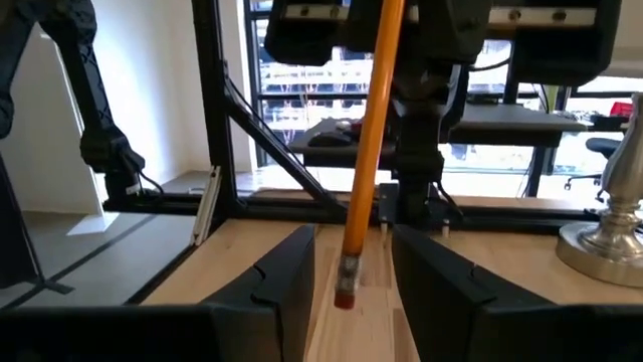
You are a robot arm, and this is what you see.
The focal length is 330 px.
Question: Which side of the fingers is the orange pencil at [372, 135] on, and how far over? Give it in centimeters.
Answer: Roughly 0.3 cm to the right.

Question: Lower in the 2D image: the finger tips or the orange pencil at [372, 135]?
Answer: In the 2D image, the finger tips appear lower than the orange pencil at [372, 135].

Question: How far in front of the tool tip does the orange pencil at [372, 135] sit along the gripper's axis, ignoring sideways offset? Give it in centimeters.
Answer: About 0.6 cm, forward only.

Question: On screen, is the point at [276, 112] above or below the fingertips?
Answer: In the picture, the point at [276, 112] is above the fingertips.

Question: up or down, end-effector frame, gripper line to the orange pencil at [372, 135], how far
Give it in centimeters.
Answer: That's 3.3 cm up, gripper frame.

